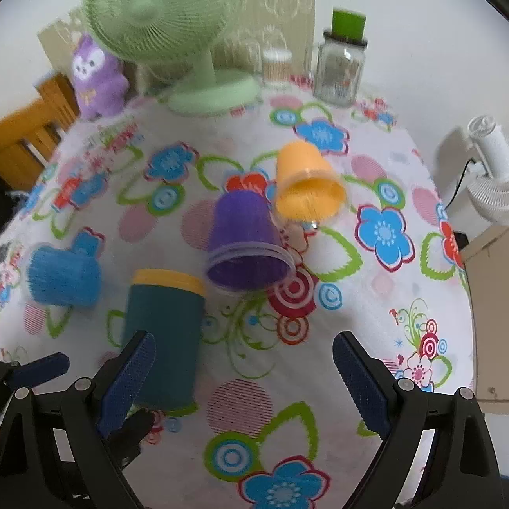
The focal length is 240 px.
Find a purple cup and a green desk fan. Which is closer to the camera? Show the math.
Purple cup: pixel (242, 248), depth ≈ 16.5 cm
Green desk fan: pixel (211, 89), depth ≈ 33.9 cm
Comparison: 16.5 < 33.9
Closer: purple cup
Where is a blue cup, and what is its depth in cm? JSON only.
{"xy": [166, 301], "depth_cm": 17.3}
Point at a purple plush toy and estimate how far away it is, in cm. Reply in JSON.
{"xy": [100, 85], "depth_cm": 30.9}
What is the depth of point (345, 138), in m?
0.30
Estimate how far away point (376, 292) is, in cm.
21.7
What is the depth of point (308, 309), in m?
0.22
